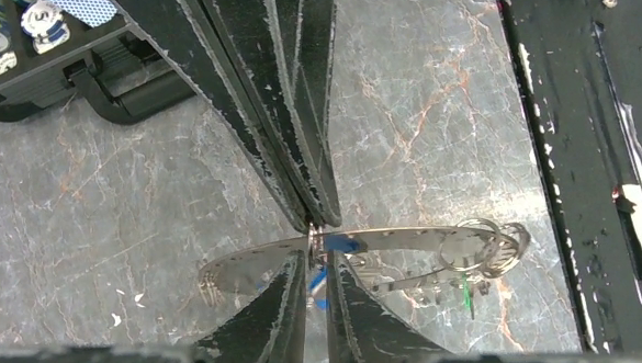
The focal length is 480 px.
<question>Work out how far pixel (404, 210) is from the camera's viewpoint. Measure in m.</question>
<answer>0.373 meters</answer>
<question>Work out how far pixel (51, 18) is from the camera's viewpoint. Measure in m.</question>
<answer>0.416 meters</answer>
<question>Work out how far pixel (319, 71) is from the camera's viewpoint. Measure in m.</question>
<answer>0.148 meters</answer>
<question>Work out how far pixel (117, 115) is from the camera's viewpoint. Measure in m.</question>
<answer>0.420 meters</answer>
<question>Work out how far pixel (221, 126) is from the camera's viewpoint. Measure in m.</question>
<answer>0.420 meters</answer>
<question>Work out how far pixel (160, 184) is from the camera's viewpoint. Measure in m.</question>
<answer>0.412 meters</answer>
